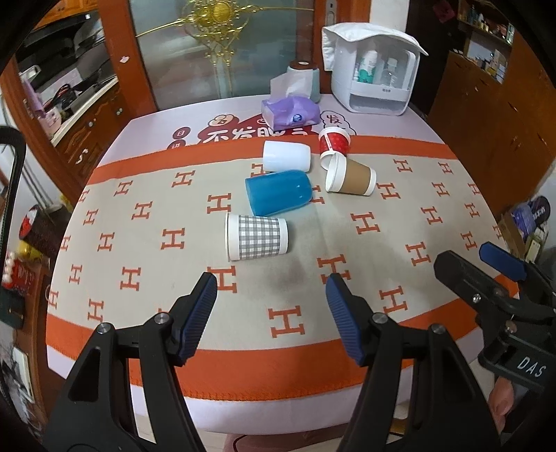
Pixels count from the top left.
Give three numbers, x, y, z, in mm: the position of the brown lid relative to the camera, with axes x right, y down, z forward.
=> [91, -470, 529]
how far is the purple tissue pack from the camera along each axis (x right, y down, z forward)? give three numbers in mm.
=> [44, -281, 510]
